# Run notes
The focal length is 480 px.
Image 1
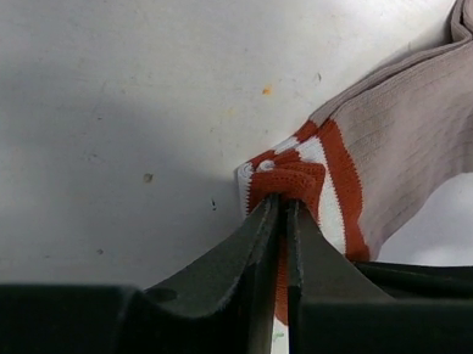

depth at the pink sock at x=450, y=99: 0.212 metres
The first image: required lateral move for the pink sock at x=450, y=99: Right
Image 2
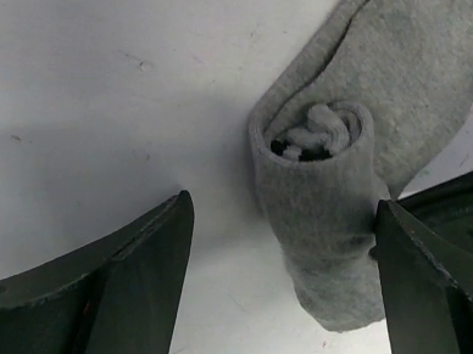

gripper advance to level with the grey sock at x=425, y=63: 0.060 metres
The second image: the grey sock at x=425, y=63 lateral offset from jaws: Right: 0.052 metres
